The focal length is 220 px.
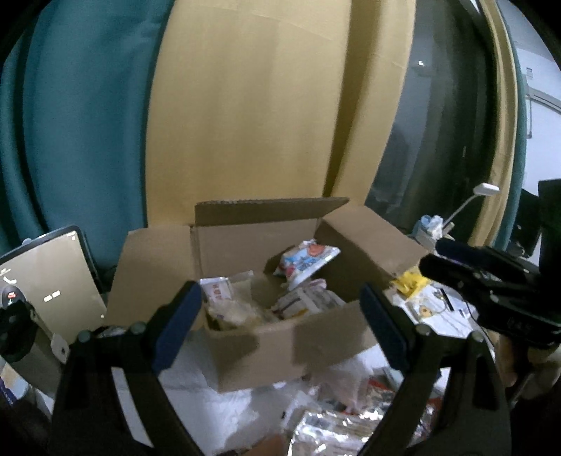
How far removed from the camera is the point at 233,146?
0.988 ft

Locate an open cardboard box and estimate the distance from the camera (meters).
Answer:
(288,347), 0.206 meters

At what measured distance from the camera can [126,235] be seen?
0.308m

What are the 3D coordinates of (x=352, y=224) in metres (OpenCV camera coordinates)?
(0.148, -0.004, 0.411)

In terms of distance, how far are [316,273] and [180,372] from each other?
1.088 ft

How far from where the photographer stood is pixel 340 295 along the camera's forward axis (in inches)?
15.44

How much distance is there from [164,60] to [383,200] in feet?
2.666

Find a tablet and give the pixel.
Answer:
[46,284]

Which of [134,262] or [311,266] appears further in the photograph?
[311,266]

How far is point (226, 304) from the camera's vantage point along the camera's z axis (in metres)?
0.235

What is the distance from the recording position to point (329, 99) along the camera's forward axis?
323 mm

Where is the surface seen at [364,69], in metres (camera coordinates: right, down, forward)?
(0.149, -0.271, 0.279)

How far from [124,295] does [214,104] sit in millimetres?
265

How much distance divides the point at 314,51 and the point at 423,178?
0.729m

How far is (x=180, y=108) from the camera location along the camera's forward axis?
0.234 metres

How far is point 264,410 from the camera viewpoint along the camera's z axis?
19.7 cm

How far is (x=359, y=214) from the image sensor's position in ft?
1.428

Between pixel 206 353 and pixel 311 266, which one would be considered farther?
pixel 311 266

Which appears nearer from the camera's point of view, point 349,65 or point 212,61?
point 212,61
